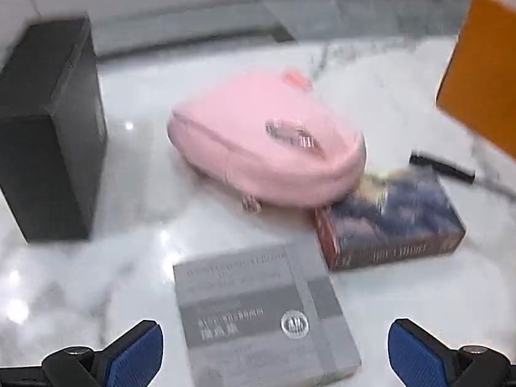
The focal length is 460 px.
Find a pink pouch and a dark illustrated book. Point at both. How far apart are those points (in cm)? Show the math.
Pink pouch: at (270, 144), depth ≈ 25.9 cm
Dark illustrated book: at (393, 215), depth ≈ 26.5 cm
Gap in the image plane ≈ 8.3 cm
Depth gap = 26.5 - 25.9 = 0.6 cm
Total distance = sqrt(gap in the image plane^2 + depth gap^2) = sqrt(8.3^2 + 0.6^2) = 8.3 cm
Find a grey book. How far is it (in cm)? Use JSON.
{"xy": [267, 325], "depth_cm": 22.2}
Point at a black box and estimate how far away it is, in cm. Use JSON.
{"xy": [48, 128], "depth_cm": 19.0}
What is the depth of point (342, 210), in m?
0.263
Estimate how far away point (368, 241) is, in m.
0.252
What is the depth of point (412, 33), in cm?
133.6
